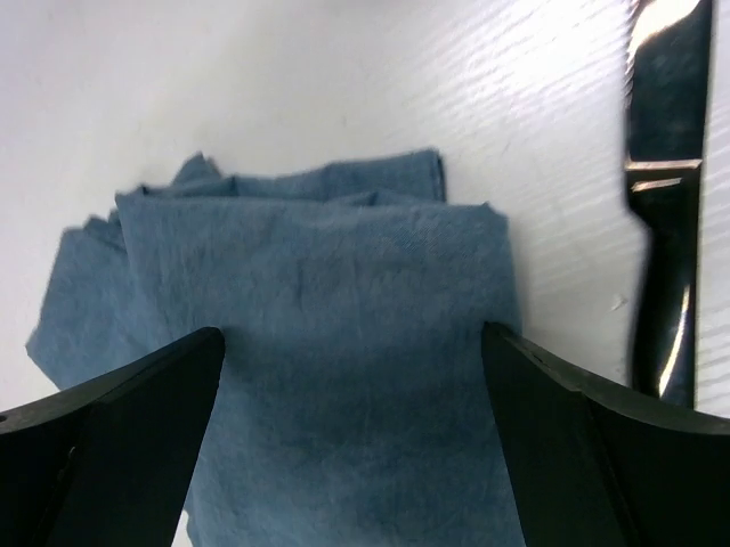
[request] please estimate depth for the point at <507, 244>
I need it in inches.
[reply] 5.4
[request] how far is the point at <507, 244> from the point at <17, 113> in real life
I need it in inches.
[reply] 10.5
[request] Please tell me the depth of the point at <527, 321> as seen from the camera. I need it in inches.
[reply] 6.3
